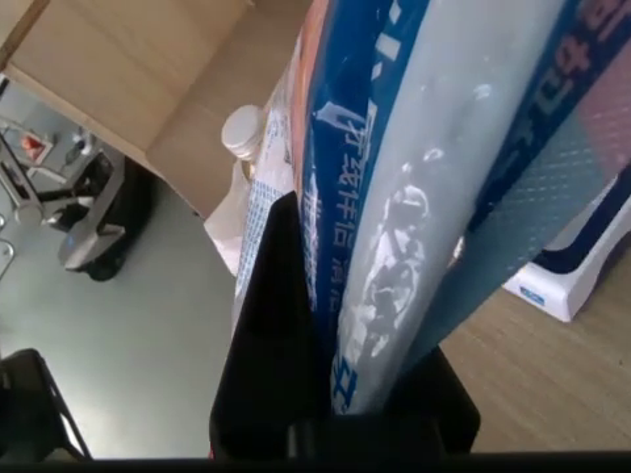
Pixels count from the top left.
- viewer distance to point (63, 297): 2.055 metres
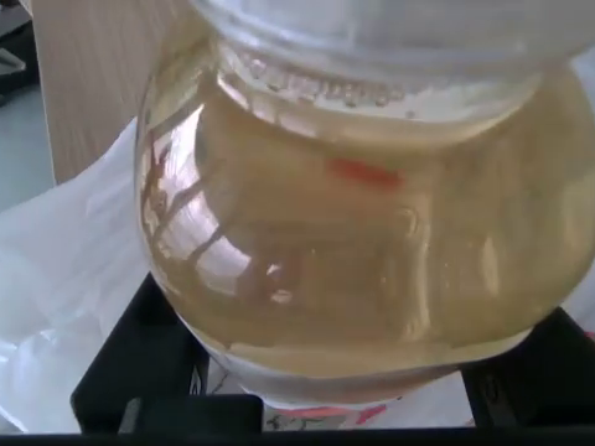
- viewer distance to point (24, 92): 1.462 metres
